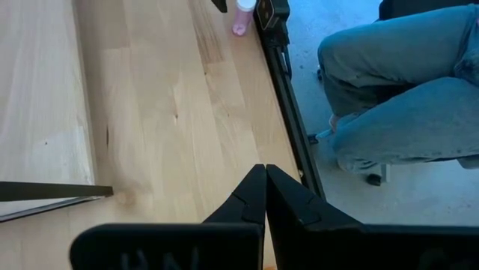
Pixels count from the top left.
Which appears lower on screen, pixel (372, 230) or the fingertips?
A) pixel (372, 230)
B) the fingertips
A
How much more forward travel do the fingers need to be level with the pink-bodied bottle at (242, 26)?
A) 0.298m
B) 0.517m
A
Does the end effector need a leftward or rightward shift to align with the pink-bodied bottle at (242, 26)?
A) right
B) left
B
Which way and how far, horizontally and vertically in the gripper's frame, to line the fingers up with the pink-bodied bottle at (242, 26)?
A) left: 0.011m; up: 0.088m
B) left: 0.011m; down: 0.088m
A
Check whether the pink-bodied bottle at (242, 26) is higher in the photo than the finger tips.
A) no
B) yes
B
